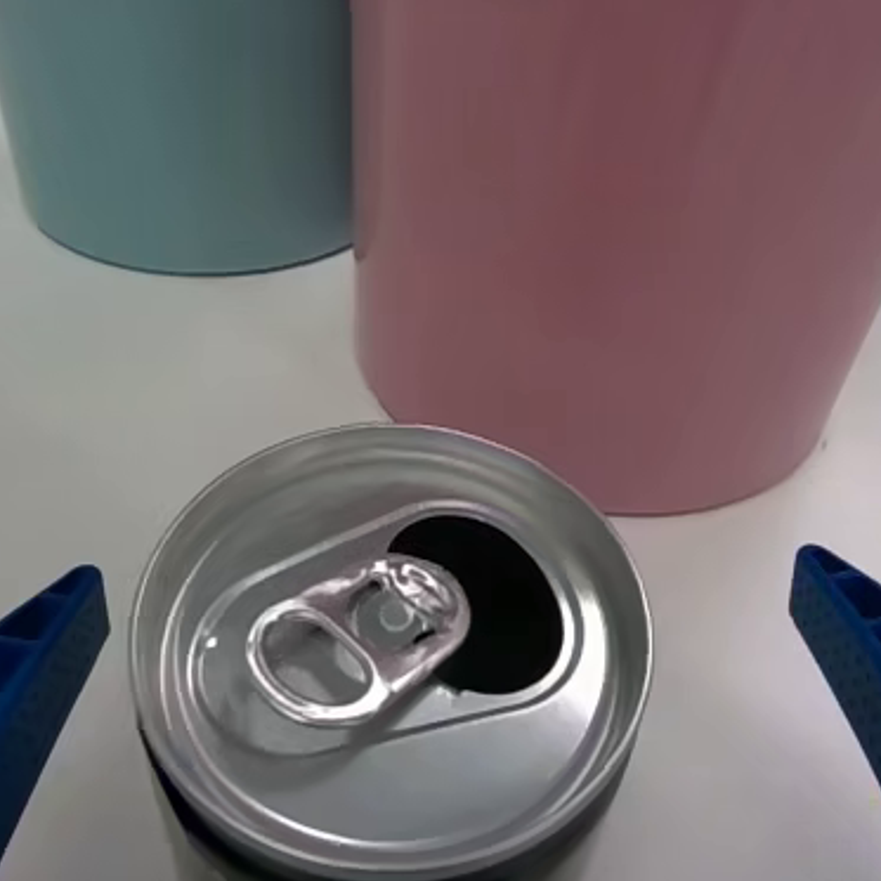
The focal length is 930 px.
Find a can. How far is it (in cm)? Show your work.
Position in the image: (390, 719)
Edge pixels: (145, 747), (631, 747)
Span in the image = 631 - 145 = 486 px
Real span ≈ 4.4 cm
Distance from the camera = focal length * real span / span in the image = 930 * 4.4 / 486 = 8.4 cm
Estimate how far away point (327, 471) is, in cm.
11.1
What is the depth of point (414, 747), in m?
0.085
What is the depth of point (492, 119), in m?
0.185
